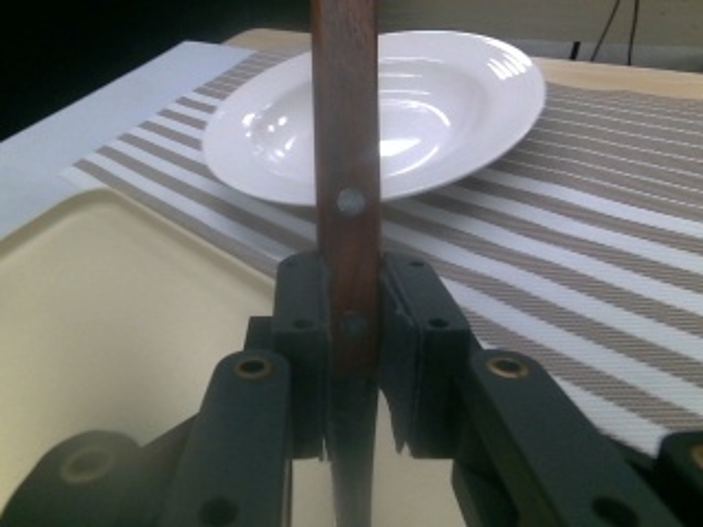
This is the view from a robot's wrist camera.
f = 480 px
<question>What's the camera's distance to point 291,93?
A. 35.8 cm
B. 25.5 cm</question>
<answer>A</answer>
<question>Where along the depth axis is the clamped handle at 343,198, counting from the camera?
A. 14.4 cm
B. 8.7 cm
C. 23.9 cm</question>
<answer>B</answer>
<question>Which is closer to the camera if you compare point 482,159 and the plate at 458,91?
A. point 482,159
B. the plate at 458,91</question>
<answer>A</answer>
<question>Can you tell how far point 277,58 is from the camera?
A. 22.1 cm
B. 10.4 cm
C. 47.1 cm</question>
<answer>C</answer>
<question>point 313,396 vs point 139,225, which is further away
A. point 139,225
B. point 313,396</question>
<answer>A</answer>
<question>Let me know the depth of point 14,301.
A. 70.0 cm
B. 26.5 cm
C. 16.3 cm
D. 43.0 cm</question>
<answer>B</answer>
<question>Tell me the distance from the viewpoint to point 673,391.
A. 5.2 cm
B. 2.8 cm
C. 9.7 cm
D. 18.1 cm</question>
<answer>D</answer>
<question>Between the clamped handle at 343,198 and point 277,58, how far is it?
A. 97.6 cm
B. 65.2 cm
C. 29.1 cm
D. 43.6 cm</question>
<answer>D</answer>
